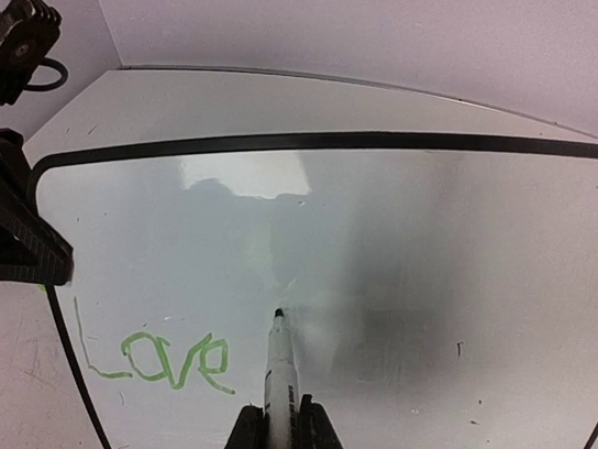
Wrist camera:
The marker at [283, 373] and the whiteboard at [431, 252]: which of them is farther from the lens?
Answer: the whiteboard
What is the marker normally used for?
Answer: It is normally used for writing or drawing.
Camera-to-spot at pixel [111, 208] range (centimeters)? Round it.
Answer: 14 centimeters
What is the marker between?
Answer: The marker is between the black gripper fingers at the bottom of the photo.
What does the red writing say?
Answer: The writing is green, not red, and it says "Love".
